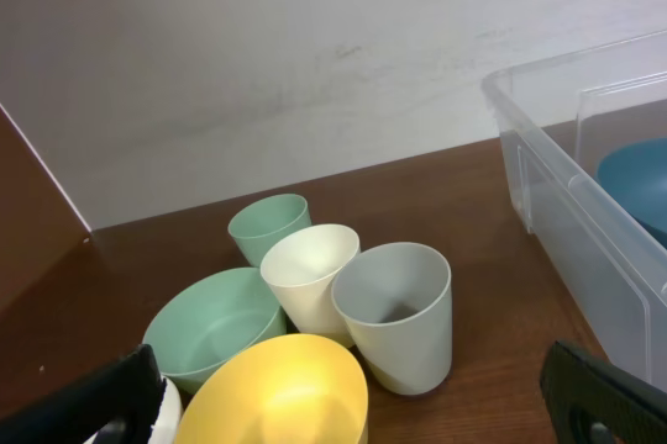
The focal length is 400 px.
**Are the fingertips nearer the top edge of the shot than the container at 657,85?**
No

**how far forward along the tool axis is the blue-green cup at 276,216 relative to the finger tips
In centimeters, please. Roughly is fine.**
30 cm

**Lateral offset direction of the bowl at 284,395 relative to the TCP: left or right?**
Left

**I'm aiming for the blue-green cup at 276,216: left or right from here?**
Left

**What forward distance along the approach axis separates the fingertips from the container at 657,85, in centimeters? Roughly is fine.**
34 cm

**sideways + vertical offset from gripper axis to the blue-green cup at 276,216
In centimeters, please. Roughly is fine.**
8 cm left; 10 cm down

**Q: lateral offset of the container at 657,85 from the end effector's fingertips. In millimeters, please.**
295 mm right

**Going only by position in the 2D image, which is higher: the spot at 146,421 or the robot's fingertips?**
The robot's fingertips

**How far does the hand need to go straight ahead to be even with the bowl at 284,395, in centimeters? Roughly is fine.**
13 cm

